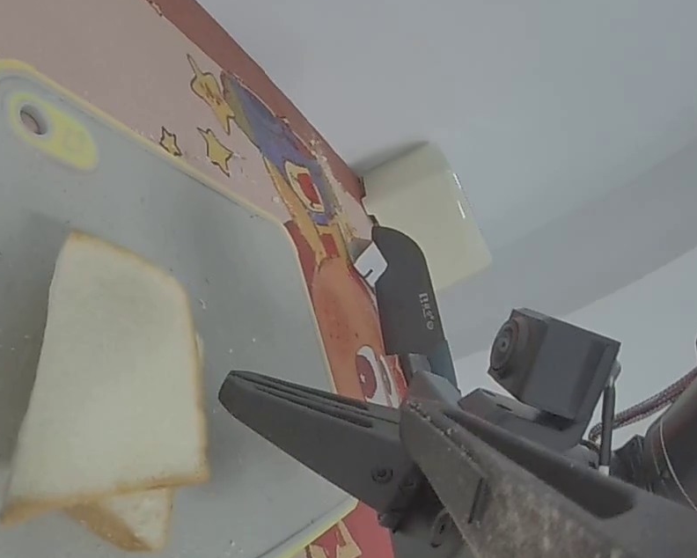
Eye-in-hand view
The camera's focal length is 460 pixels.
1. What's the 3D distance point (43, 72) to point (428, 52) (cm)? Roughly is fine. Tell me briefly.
approx 58cm
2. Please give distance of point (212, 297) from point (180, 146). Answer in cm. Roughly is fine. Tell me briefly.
roughly 10cm
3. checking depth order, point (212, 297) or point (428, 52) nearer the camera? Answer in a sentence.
That would be point (212, 297).
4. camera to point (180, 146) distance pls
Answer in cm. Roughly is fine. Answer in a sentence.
Its depth is about 24cm.
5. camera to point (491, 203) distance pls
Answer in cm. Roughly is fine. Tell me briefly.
Close to 127cm.
